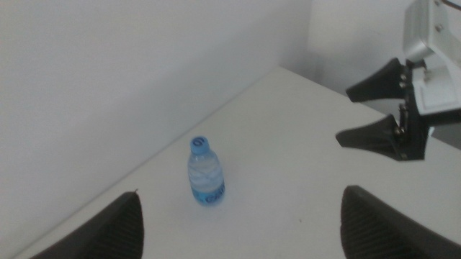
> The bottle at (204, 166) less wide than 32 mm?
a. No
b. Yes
a
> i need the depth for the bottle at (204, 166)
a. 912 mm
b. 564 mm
b
